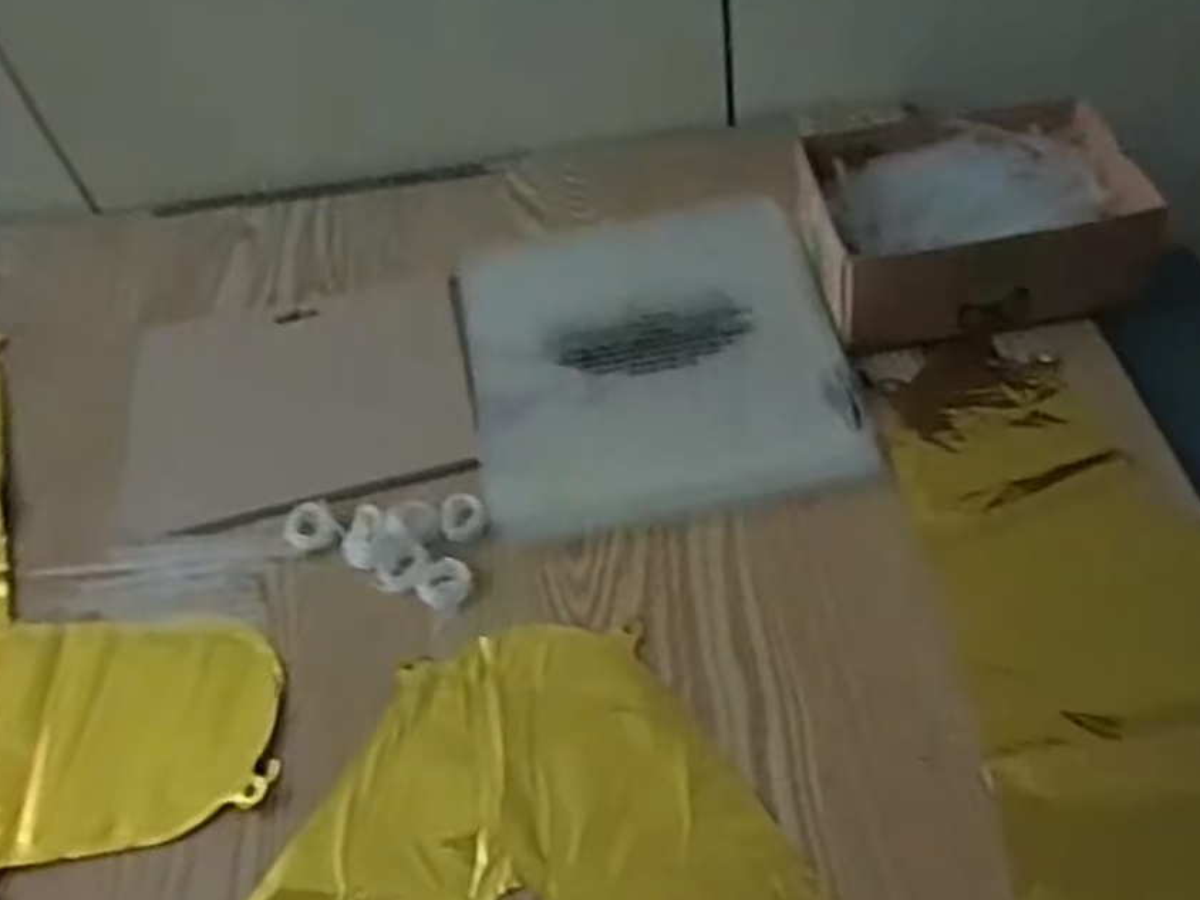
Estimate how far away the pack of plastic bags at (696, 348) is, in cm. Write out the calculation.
Endpoints: (477, 450), (854, 375)
Physical span: about 22.5 cm
Span in the image = sqrt((854 - 477)^2 + (450 - 375)^2) = 384 px
Focal length: about 1070 px
Depth = focal length * physical span / span in the image = 1070 * 22.5 / 384 = 62.7 cm
